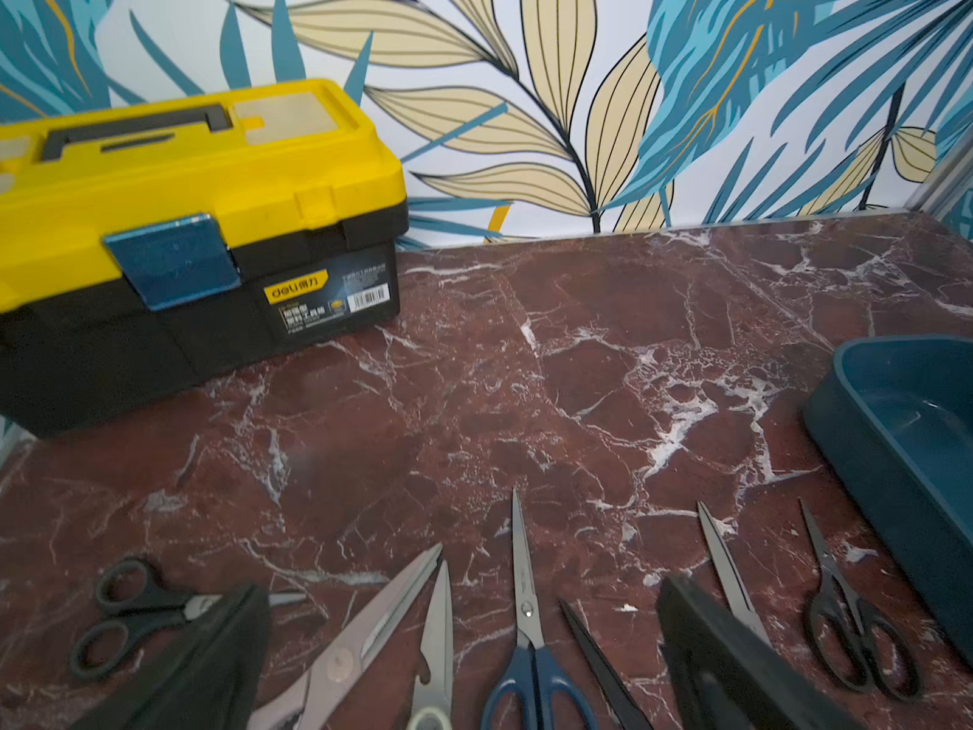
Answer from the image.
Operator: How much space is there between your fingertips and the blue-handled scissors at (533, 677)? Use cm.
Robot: My estimate: 20.0 cm.
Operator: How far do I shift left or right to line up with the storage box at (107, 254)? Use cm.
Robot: Should be 23.0 cm to the left.
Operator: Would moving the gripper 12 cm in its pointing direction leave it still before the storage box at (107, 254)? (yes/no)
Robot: Yes.
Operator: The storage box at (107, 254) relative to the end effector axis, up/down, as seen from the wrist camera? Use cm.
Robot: Shift 2.7 cm up to line up.
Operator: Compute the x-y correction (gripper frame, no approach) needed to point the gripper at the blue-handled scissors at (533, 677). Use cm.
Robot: It's 4.3 cm to the right and 18.0 cm down in the gripper's frame.
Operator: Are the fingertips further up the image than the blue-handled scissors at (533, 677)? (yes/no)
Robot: Yes.
